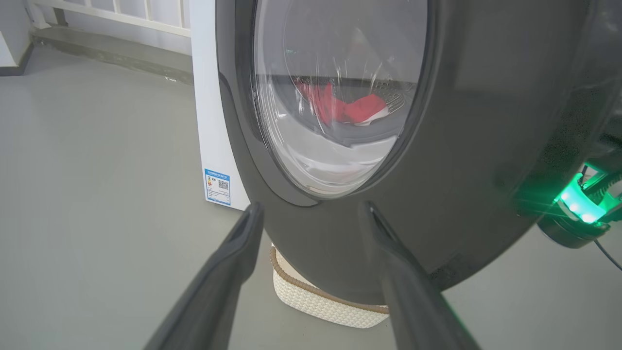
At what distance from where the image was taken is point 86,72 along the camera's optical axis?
3.624ft

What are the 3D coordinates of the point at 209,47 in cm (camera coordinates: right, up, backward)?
(-17.8, 21.5, -40.6)

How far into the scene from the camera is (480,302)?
58.5 centimetres

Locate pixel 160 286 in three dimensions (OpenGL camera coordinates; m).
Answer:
(-0.306, -0.236, -0.468)

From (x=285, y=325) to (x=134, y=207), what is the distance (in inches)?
18.81

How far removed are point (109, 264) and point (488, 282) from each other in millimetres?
937

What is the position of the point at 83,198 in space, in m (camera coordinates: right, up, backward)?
(-0.587, -0.071, -0.583)

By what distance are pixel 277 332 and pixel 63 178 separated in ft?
2.305

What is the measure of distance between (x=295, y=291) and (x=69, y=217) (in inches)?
22.48

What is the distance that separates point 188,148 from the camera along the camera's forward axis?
81.7 centimetres

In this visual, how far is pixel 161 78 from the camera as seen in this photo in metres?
1.164

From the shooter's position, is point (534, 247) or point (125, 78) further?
point (125, 78)

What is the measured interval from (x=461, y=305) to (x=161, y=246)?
2.423ft

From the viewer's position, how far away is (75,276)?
0.444 meters

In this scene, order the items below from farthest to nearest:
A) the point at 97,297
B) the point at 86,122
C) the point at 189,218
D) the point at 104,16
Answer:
the point at 104,16 → the point at 86,122 → the point at 189,218 → the point at 97,297

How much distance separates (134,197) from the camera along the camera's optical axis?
623 millimetres

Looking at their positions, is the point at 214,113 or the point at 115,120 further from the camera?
the point at 115,120

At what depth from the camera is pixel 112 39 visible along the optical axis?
1208 mm

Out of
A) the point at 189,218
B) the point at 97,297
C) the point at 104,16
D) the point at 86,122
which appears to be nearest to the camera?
the point at 97,297

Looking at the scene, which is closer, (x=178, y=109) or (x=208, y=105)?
(x=208, y=105)

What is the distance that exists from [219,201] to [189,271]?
19.5 centimetres

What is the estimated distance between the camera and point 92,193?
0.601 metres

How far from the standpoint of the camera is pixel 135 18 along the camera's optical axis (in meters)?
1.093
